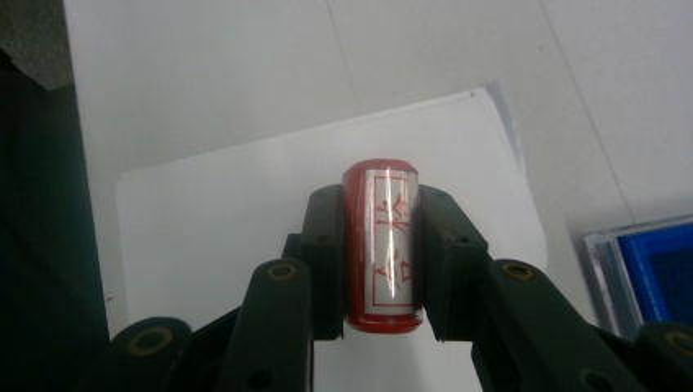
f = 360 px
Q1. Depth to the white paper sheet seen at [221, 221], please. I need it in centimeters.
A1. Looks like 13.0 cm.

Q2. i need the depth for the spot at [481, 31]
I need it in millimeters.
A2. That's 152 mm.

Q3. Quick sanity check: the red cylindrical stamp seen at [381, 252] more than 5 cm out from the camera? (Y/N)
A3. Y.

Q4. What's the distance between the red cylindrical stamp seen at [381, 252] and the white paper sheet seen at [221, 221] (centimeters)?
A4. Just about 7.0 cm.

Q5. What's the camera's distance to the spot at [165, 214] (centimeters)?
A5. The camera is 13.0 cm from the spot at [165, 214].

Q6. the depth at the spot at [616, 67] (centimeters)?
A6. It's 15.1 cm away.

